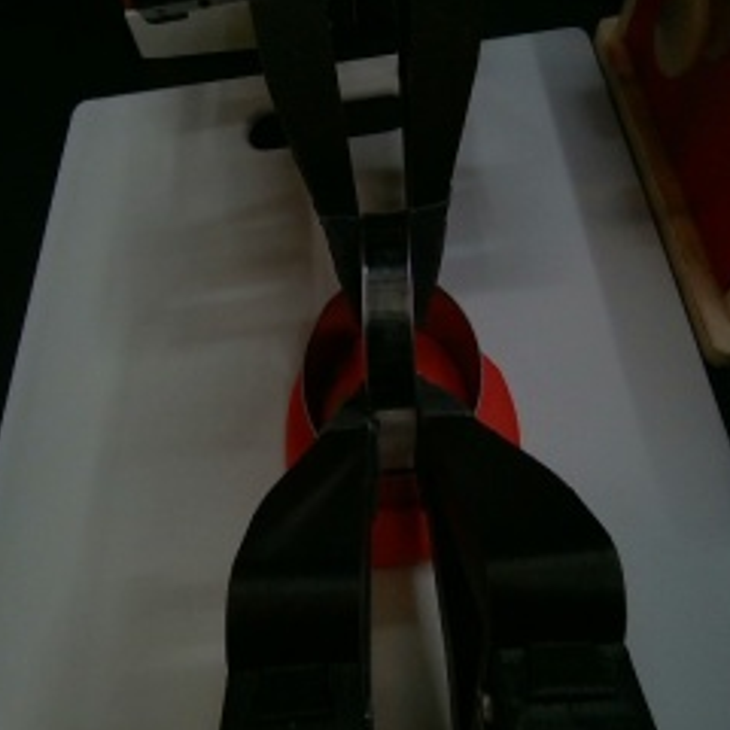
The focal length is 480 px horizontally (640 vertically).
[INFO] the point at x=682, y=658 distance from viewpoint: 0.156 metres
[INFO] depth order the point at x=111, y=308 vs the point at x=466, y=50 - farther: the point at x=111, y=308
[INFO] the point at x=56, y=311 camera range: 0.223 metres
[INFO] the point at x=393, y=606 z-depth: 0.165 metres
[INFO] the point at x=44, y=454 distance to camera: 0.199 metres
[INFO] distance from camera to the point at x=59, y=661: 0.170 metres
[INFO] 3D dist the point at x=682, y=658 to the point at x=466, y=50: 0.161 metres
[INFO] the point at x=44, y=454 / the point at x=59, y=661 distance: 0.064 metres
